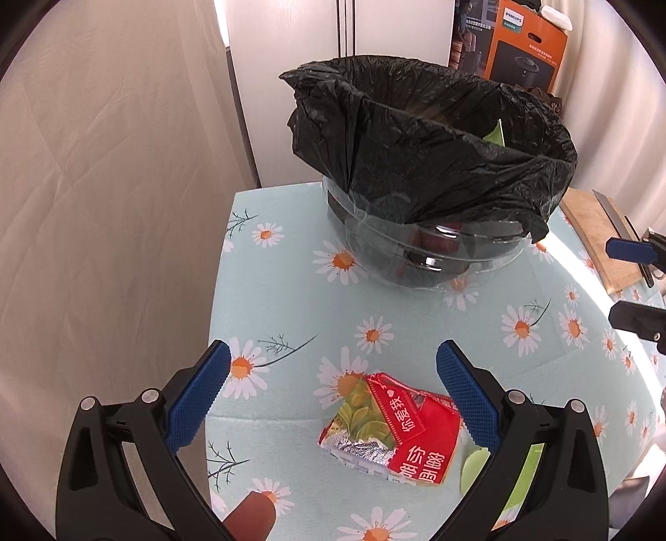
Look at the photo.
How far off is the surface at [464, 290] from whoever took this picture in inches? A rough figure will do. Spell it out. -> ten inches
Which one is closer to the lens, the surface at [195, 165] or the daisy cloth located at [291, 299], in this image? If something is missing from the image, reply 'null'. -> the daisy cloth located at [291, 299]
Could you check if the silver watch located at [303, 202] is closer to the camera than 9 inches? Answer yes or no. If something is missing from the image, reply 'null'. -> null
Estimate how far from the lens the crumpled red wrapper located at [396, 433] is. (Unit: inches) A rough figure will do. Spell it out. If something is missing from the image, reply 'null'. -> seven inches
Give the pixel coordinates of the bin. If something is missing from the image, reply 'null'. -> [429, 166]
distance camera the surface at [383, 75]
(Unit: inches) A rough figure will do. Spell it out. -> nine inches
